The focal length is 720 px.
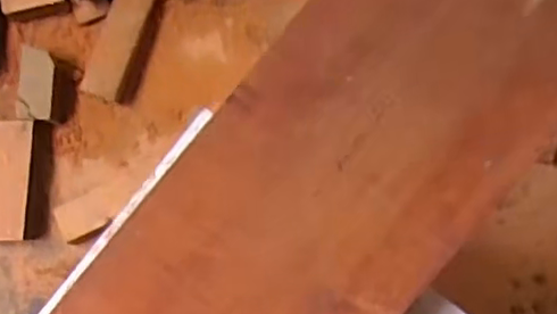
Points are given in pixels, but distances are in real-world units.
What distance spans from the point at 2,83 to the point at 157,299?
752 mm

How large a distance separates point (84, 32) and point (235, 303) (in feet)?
2.475

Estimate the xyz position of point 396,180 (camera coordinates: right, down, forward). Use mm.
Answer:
(76, 16, 484)

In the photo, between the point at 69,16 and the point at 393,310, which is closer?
the point at 393,310

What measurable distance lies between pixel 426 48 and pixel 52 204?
0.758m

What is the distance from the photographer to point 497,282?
1037 millimetres

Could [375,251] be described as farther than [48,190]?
No

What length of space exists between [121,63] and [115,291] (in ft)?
2.152

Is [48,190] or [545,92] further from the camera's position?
[48,190]

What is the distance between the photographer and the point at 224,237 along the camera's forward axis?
0.480m

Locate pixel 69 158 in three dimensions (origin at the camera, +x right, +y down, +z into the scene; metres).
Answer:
(-0.324, 0.002, 1.094)

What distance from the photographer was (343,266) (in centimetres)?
47.2

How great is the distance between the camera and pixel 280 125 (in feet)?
1.599

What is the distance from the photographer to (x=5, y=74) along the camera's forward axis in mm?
1108

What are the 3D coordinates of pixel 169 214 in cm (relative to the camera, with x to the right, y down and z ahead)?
(-7.4, 3.9, 48.7)

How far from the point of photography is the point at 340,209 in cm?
48.1

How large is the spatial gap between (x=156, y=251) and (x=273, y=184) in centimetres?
9.2

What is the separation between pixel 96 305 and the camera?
0.484 metres

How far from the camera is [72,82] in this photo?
1.086 metres

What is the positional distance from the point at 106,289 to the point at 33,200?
0.629 meters

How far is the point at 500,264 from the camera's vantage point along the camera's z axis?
3.417ft
